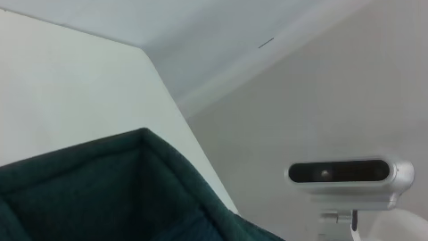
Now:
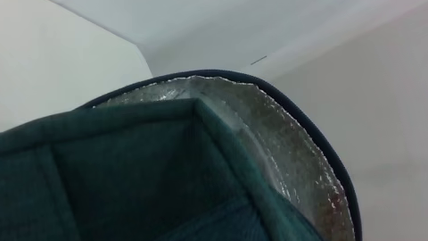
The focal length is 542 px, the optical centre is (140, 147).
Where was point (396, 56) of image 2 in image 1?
[402, 23]
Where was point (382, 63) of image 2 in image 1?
[389, 32]
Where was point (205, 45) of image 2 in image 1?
[208, 38]
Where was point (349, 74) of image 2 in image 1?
[357, 46]
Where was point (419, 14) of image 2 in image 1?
out of view
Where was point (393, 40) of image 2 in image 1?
[398, 7]
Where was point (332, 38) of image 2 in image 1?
[335, 13]
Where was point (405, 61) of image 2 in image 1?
[411, 27]
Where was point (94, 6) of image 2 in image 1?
[95, 21]
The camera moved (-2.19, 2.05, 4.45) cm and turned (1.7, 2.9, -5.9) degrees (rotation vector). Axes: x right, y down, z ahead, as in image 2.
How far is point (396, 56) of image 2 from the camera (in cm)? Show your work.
In image 1: (402, 23)
Lens distortion: small
Corrected for the turn = (402, 23) rotated by (-1.7, -2.9, 5.9) degrees = (378, 68)
Shift in x = 378 - 396 = -18 px
Pixels from centre = 378 - 140 = 238 px
Depth = (focal length * move right - pixels from centre * move ahead) / shift = (542 * (-2.19) - 238 * 4.45) / (-18) = (-1186.98 - 1059.1) / (-18) = -2246.08 / (-18) = 124.8 cm
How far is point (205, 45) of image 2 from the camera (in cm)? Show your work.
In image 1: (208, 38)
Lens distortion: small
Corrected for the turn = (208, 38) rotated by (-1.7, -2.9, 5.9) degrees = (190, 61)
Shift in y = 61 - 45 = 16 px
Pixels from centre = 61 - 147 = -86 px
Depth = (focal length * move down - pixels from centre * move ahead) / shift = (542 * 2.05 - (-86) * 4.45) / 16 = (1111.1 - (-382.7)) / 16 = 1493.8 / 16 = 93.4 cm
